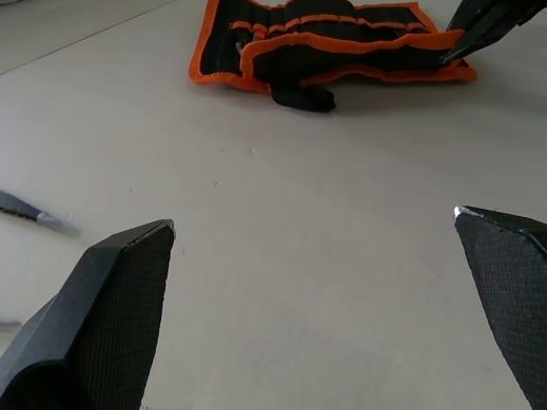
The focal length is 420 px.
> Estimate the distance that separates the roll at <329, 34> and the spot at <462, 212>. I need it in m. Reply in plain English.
About 0.196 m, straight-line.
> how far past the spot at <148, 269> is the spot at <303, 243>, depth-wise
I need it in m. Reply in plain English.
Around 0.095 m deeper.
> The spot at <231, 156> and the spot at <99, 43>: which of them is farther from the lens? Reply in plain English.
I'd go with the spot at <99, 43>.
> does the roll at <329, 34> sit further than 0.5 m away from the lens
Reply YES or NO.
NO
